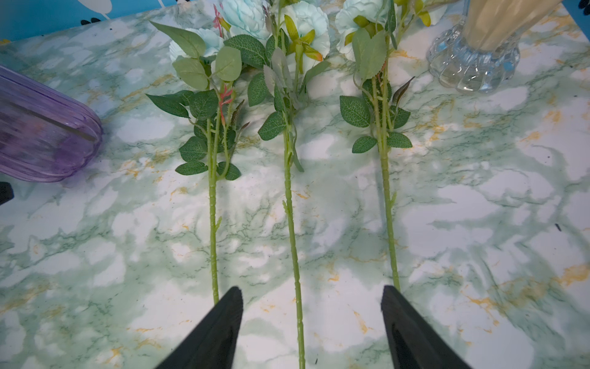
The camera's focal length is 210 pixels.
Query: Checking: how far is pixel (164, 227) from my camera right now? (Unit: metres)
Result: 0.225
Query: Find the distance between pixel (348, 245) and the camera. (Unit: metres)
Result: 0.197
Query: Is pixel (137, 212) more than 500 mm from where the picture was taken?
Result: No.
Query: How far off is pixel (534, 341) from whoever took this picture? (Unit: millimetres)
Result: 157
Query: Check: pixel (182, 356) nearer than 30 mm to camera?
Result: No.
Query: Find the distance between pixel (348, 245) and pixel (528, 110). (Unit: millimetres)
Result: 239
